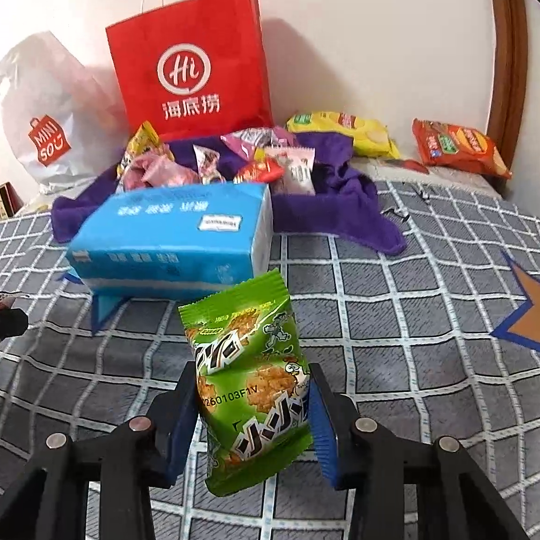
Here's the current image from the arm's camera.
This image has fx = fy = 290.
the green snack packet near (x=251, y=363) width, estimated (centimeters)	4.2
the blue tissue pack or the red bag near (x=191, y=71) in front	blue tissue pack
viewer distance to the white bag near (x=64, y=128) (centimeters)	34.7
